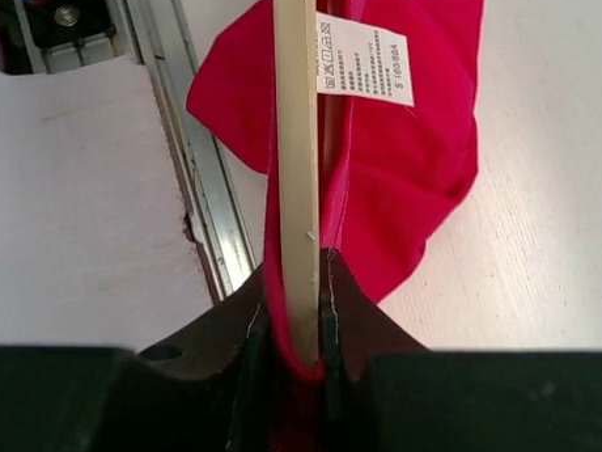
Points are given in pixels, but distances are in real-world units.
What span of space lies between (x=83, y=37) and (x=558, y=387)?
19.62 inches

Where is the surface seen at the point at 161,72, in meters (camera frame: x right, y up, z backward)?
(-0.125, 0.138, -0.462)

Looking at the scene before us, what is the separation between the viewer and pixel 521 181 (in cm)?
44.7

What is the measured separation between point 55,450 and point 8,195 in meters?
0.48

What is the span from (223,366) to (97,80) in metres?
0.45

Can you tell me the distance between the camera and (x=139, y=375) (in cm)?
4.3

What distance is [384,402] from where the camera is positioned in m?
0.03

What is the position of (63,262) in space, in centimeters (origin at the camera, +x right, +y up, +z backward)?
(-19.9, -3.0, -44.2)

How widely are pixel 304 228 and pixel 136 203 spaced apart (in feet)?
1.22

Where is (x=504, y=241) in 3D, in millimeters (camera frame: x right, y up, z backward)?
(180, -14, -444)

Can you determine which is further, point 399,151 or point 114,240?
point 114,240

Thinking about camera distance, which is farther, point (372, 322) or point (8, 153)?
point (8, 153)

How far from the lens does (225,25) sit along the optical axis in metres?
0.46

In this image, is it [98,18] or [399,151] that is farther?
[98,18]

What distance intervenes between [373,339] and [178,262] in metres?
0.38

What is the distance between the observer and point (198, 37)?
0.46m

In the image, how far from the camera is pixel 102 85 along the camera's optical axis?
451mm

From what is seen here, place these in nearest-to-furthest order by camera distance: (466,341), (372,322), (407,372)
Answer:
(407,372) < (372,322) < (466,341)

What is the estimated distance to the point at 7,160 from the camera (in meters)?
0.45

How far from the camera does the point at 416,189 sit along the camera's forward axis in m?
0.40

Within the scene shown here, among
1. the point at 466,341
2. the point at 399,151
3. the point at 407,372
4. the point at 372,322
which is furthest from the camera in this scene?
the point at 466,341

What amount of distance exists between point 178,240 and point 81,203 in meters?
0.09

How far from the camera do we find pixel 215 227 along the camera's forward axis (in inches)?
17.55
